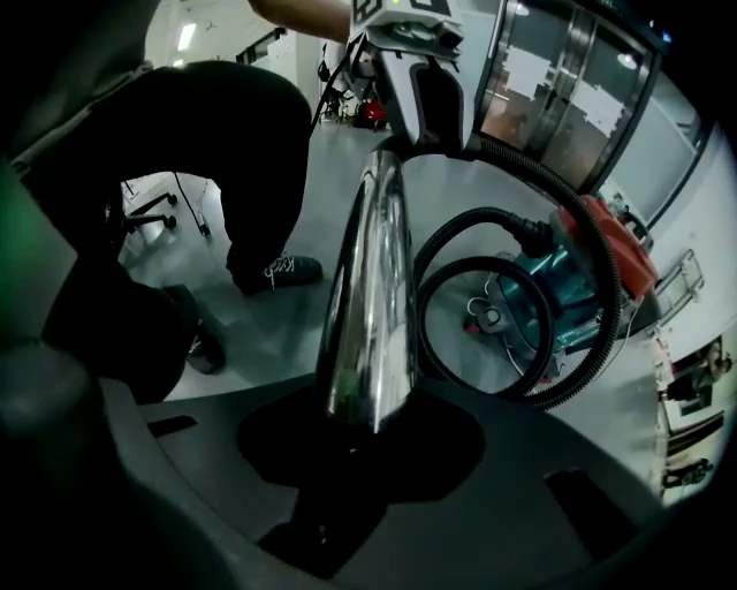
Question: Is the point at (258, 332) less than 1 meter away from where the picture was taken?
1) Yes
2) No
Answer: 1) Yes

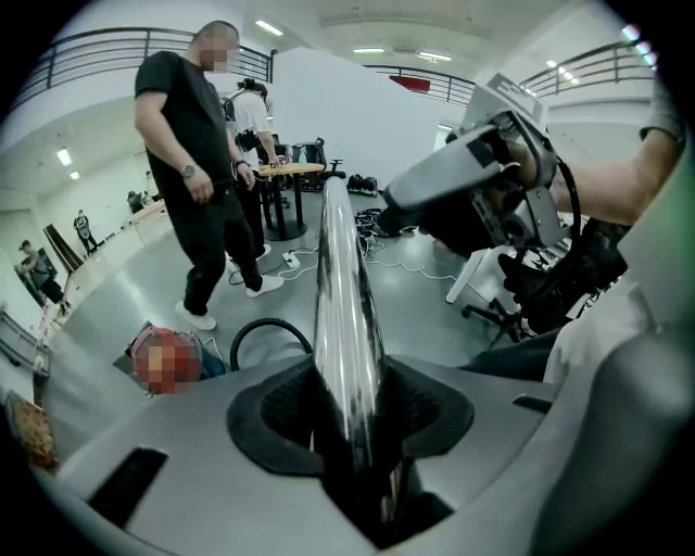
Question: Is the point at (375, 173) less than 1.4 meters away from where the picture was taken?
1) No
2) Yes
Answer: 1) No

